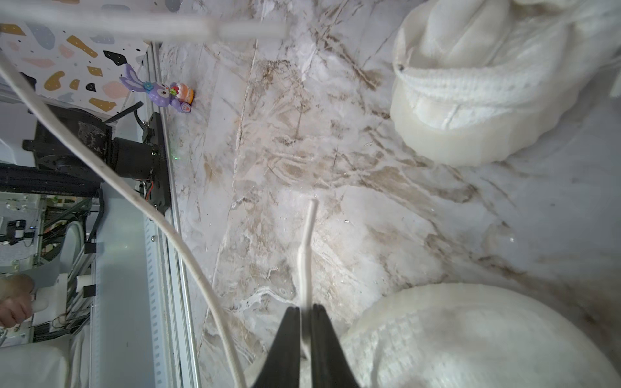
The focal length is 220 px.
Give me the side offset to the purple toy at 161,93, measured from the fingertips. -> 223 mm left
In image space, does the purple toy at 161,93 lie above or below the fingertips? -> above
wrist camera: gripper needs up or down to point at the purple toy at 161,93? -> up
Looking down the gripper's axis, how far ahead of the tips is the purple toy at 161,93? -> ~294 mm
